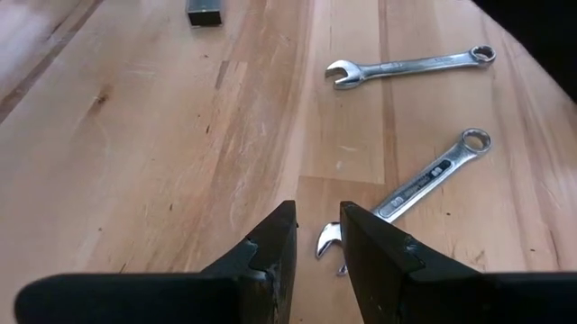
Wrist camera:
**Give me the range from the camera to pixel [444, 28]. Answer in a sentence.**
I'd estimate 0.22 metres.

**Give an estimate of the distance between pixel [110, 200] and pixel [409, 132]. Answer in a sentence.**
They're about 0.16 metres apart.

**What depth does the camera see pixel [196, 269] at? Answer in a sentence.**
The depth is 0.13 metres.

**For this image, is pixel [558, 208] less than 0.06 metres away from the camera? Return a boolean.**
false

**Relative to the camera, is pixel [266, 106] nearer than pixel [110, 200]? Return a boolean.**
false

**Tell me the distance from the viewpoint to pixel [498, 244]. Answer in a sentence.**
Pixel [498, 244] sits about 0.13 metres away.

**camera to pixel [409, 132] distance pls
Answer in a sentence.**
It's about 0.17 metres away.

